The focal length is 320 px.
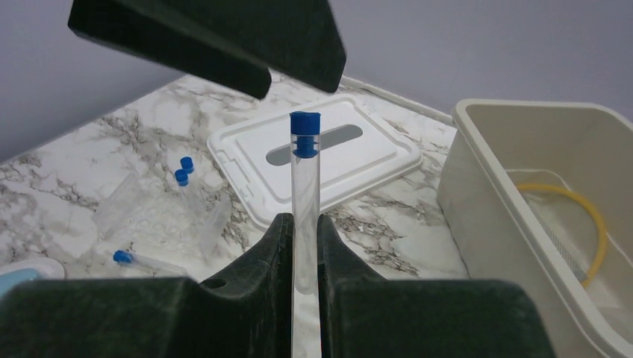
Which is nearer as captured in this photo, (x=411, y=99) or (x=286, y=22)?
(x=286, y=22)

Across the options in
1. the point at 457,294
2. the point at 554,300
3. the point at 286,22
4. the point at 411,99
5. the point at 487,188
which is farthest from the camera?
the point at 411,99

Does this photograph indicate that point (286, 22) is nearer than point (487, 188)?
Yes

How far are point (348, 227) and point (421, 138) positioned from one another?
9.47 inches

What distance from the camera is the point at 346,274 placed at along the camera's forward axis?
79 millimetres

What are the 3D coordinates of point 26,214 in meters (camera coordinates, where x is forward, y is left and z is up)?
(0.394, 0.359, -0.041)

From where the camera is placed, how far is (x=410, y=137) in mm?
562

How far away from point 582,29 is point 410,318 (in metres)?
0.600

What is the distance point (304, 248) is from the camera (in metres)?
0.143

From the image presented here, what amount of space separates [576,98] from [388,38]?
1.061 ft

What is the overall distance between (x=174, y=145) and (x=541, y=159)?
0.540m

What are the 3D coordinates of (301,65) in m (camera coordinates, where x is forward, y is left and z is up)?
(0.086, 0.005, 0.031)

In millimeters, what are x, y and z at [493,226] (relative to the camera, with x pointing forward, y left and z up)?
(314, -171, -44)

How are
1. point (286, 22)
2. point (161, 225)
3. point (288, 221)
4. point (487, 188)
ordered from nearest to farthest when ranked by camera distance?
point (286, 22)
point (288, 221)
point (487, 188)
point (161, 225)

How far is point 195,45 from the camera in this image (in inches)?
5.14

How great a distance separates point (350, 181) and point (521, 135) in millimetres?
230

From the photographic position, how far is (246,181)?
0.443 meters

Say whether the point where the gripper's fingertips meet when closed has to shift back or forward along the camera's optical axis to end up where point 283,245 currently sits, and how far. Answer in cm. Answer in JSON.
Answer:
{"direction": "back", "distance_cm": 4.6}

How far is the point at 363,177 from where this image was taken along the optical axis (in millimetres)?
463

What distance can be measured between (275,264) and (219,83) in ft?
0.287

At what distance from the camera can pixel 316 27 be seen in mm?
85

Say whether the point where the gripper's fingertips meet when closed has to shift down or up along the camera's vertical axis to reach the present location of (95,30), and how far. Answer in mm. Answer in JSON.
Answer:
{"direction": "up", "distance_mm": 72}

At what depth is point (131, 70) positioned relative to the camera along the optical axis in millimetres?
600

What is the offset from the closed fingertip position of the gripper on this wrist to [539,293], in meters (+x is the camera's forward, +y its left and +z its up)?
(0.109, -0.183, -0.072)

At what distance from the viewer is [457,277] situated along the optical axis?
38.2 cm

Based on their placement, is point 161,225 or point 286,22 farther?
point 161,225

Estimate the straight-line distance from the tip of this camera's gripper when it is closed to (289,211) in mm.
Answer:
271
